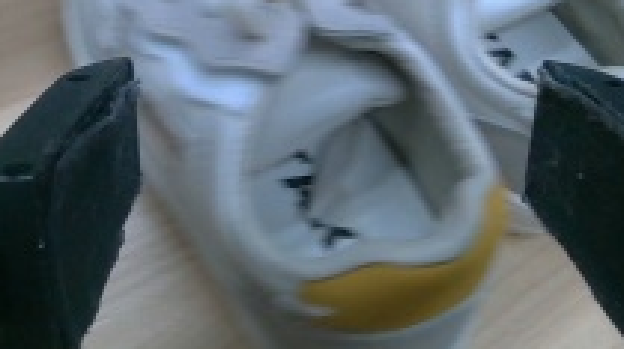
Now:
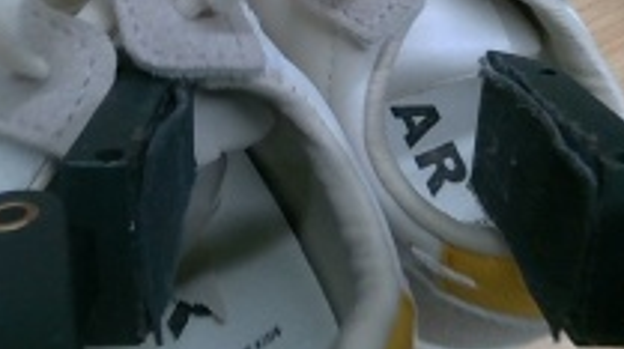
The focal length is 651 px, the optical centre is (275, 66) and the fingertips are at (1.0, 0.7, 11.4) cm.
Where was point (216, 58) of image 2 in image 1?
[362, 25]
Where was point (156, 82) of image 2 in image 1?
[327, 43]
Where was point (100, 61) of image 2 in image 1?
[297, 27]
